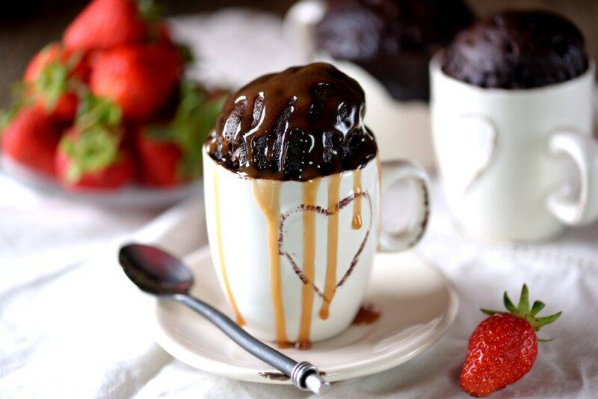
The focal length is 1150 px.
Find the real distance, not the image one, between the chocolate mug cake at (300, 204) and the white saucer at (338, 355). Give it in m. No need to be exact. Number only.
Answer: 0.07
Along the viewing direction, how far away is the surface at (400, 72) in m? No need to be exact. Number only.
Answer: 0.70
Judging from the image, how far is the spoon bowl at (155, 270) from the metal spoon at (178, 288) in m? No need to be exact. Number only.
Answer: 0.02
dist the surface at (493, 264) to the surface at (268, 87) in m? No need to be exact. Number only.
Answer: 0.18
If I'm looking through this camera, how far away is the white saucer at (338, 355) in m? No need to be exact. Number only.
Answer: 0.52
